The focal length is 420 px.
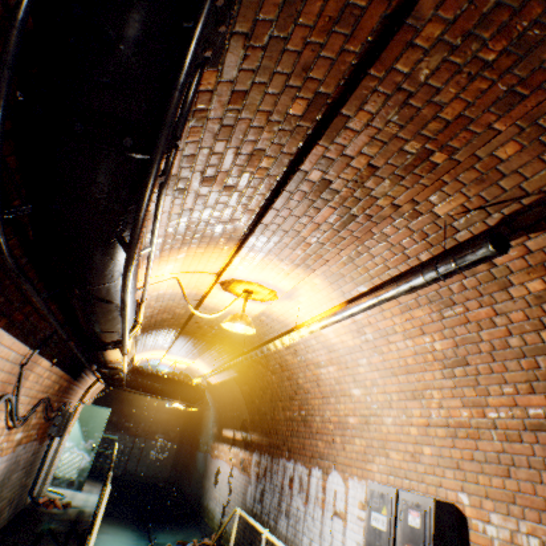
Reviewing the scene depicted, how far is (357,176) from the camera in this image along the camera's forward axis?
277 cm

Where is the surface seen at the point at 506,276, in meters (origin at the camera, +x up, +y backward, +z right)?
(-0.01, -3.09, 1.72)

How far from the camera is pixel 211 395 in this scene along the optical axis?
15458mm

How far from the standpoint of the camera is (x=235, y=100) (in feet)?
7.36

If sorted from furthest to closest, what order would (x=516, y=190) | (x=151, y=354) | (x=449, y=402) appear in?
(x=151, y=354)
(x=449, y=402)
(x=516, y=190)

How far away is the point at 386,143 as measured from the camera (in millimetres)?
2405

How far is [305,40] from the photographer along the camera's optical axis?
1894mm

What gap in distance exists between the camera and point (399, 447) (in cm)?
521

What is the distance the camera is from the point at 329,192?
9.89 ft

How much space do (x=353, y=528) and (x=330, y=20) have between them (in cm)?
614

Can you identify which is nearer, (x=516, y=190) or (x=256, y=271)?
(x=516, y=190)

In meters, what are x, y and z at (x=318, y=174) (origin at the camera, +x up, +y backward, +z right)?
(0.68, -2.83, 0.32)

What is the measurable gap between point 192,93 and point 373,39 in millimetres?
896

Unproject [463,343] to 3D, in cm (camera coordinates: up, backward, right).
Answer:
(-62, -385, 171)

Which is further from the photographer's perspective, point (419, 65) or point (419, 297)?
point (419, 297)

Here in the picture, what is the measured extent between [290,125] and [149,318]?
19.4ft

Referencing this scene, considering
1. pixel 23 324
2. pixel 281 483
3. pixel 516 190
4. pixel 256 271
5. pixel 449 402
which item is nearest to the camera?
pixel 516 190

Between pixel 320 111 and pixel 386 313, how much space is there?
106 inches

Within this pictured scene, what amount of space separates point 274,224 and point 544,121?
212 cm

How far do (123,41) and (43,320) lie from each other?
3.57 meters

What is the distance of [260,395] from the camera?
10.1 m

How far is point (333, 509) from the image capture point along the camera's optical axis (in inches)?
258
